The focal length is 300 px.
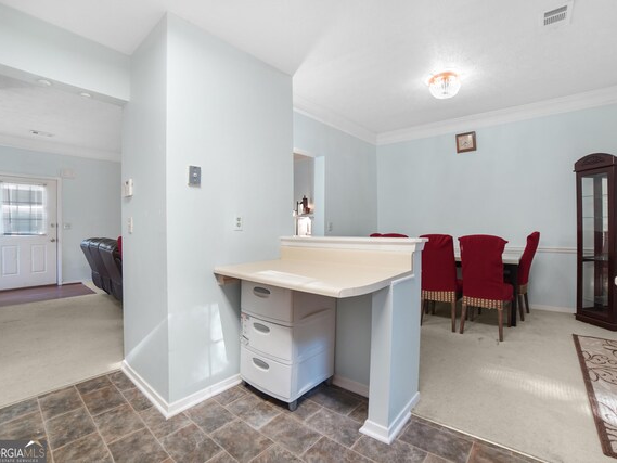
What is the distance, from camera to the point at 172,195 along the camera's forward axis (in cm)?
181

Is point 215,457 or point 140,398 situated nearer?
point 215,457

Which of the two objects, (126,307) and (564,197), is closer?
(126,307)

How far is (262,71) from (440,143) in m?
3.01

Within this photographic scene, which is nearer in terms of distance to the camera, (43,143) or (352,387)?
(352,387)

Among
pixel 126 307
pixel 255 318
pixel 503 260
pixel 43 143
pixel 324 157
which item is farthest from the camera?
pixel 43 143

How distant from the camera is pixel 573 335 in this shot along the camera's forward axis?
2.72 metres

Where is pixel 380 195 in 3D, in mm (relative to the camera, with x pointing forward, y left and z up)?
(4941, -1200, 593)

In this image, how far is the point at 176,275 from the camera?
1816 millimetres

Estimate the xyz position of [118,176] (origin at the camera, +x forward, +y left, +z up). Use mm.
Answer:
(6128, 3690, 1083)

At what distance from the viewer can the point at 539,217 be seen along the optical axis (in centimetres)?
357

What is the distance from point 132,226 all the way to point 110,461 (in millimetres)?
1345

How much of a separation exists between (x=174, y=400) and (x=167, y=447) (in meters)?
0.32

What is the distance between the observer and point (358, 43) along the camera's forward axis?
2351 millimetres

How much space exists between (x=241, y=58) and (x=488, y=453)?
2.75 m

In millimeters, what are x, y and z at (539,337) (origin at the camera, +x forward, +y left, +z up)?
(2690, -2151, -987)

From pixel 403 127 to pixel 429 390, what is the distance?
3.74 metres

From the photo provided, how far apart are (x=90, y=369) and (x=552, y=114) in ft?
17.2

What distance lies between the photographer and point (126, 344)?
2.31 m

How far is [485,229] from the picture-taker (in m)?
3.96

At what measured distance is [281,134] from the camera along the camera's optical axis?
2.45m

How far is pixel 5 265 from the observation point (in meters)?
5.05

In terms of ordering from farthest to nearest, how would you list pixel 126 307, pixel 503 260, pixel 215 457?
pixel 503 260 → pixel 126 307 → pixel 215 457
